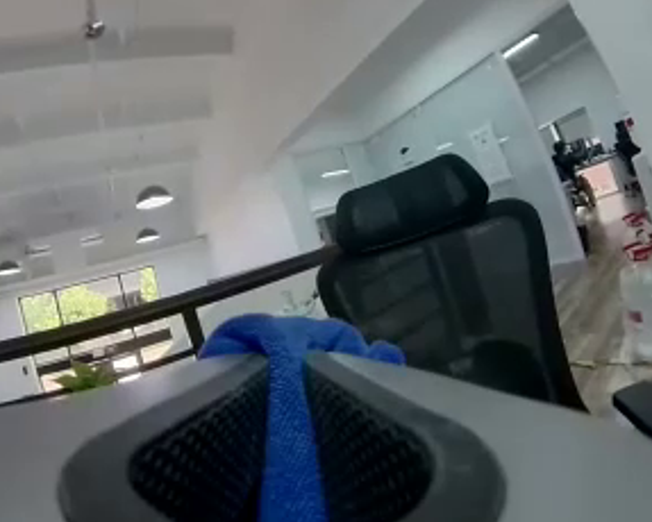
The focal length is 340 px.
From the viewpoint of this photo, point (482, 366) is 745 mm away.
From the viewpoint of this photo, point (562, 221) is 3269 mm away.
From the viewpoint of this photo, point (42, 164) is 3976 mm away.
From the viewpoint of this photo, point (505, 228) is 745 mm away.
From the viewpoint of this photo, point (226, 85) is 4152 mm away.
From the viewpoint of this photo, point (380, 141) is 4911 mm away.
